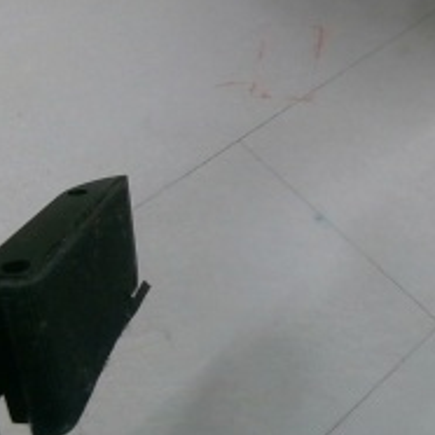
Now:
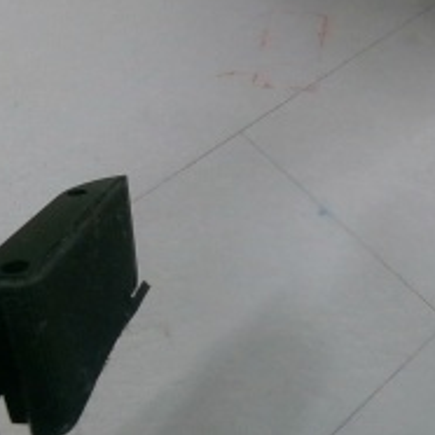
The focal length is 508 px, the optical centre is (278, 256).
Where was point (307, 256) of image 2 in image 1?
[304, 260]
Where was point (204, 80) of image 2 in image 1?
[203, 90]
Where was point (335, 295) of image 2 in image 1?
[331, 299]
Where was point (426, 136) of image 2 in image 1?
[420, 144]
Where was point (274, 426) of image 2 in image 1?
[272, 426]
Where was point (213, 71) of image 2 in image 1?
[212, 81]
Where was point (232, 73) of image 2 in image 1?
[231, 84]
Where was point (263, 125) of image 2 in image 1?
[260, 133]
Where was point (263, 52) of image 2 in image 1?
[260, 63]
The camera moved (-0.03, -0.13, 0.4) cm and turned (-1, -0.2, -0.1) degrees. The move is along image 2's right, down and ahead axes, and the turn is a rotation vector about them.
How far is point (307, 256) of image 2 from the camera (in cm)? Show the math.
Match in image 1: (304, 260)
Lens distortion: small
With the camera's turn undone = (304, 260) rotated by (1, 0.2, 0.1) degrees = (306, 251)
Shift in y = 251 - 256 = -5 px, too small to triangulate
Depth by eye ≈ 15.0 cm
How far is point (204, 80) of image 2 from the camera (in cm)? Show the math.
Match in image 1: (203, 90)
Lens distortion: small
With the camera's turn undone = (203, 90) rotated by (1, 0.2, 0.1) degrees = (205, 80)
Shift in x = 205 - 204 = 1 px, too small to triangulate
Depth by eye ≈ 18.4 cm
